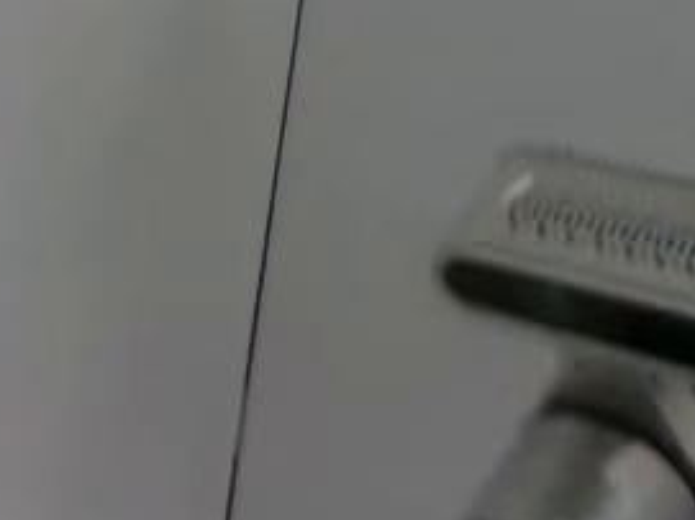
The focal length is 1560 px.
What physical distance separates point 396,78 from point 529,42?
0.09m

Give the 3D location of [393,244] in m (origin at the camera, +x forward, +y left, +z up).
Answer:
(0.974, -0.029, 0.010)

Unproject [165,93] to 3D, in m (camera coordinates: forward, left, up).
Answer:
(0.846, 0.099, 0.091)

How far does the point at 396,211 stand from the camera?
0.97m

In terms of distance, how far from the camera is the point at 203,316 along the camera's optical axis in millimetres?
935

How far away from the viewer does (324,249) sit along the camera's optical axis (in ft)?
3.24

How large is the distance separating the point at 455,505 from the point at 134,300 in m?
0.25

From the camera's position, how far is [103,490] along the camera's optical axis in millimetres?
858

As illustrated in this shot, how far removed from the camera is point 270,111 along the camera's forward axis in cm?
97.2

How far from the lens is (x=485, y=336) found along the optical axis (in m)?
0.96

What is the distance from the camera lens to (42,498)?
2.631 feet

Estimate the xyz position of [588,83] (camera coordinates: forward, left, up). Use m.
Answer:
(0.937, -0.144, 0.106)

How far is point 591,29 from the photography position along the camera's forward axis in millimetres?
935

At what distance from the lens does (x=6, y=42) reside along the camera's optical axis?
2.310 feet

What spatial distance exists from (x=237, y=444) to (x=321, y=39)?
26.6 centimetres

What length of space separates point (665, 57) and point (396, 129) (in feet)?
0.55
